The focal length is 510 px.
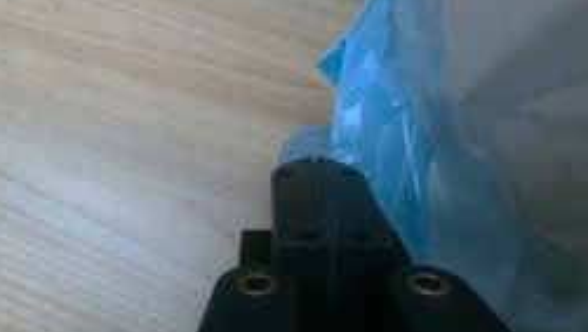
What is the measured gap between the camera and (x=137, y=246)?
131 millimetres

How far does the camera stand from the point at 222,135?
0.15 meters

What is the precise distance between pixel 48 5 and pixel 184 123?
6.9 cm

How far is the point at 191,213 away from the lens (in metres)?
0.14

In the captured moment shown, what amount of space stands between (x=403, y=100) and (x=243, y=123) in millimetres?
75

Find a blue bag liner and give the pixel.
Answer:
(525,135)

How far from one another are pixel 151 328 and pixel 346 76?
75 mm

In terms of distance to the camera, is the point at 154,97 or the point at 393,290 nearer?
the point at 393,290

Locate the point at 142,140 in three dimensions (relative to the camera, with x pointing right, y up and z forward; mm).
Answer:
(-45, 8, 149)

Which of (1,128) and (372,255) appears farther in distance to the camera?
(1,128)

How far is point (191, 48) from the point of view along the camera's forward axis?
17.2 centimetres

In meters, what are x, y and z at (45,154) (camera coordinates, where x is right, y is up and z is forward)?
(-0.071, 0.003, 0.141)

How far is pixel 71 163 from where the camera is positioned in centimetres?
14.1

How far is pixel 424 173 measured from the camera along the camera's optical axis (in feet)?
0.28

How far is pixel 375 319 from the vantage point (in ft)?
0.26

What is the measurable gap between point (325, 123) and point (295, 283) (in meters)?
0.10

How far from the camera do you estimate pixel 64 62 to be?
0.526ft

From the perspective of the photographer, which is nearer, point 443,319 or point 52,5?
point 443,319
